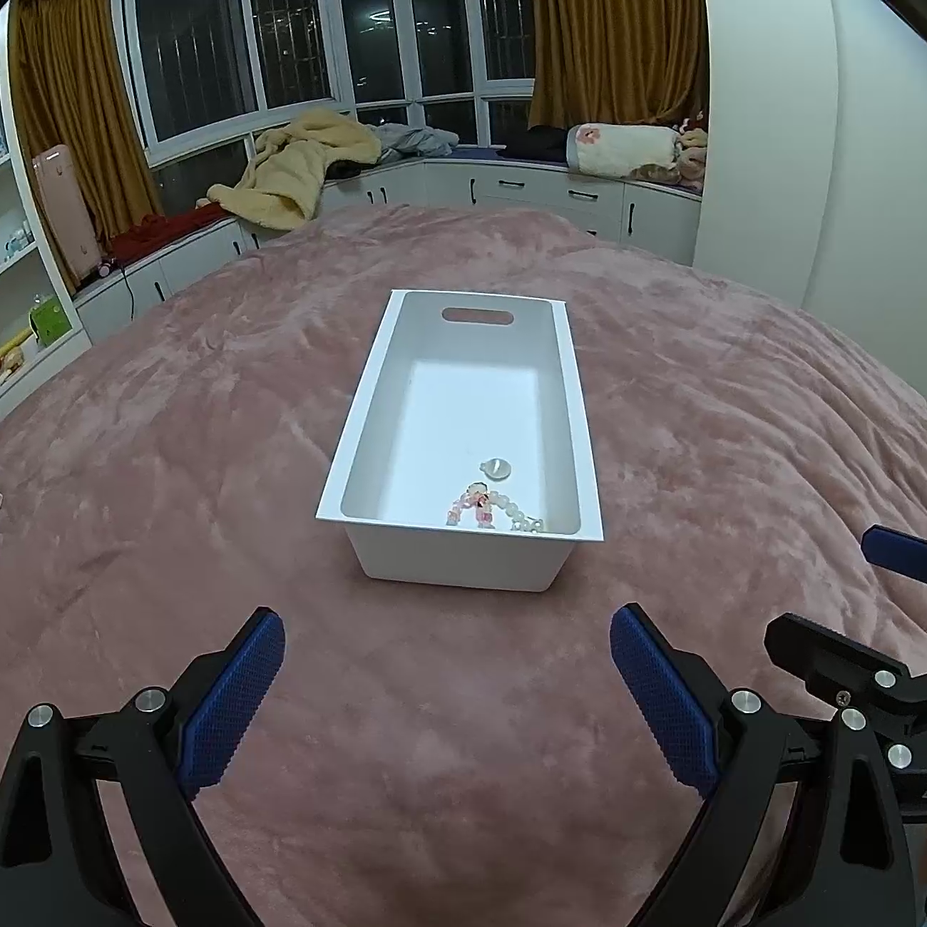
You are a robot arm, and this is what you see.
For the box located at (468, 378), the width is 0.18 m.
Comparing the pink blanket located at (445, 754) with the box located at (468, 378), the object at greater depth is the box.
